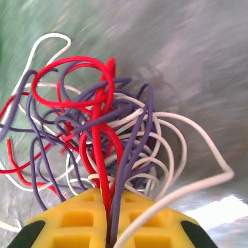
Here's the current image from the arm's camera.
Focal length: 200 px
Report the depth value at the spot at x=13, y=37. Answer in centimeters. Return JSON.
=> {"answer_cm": 13.3}
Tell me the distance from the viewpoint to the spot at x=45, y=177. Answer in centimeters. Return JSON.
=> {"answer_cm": 14.8}
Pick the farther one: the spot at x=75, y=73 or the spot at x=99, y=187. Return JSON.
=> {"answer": "spot at x=75, y=73"}
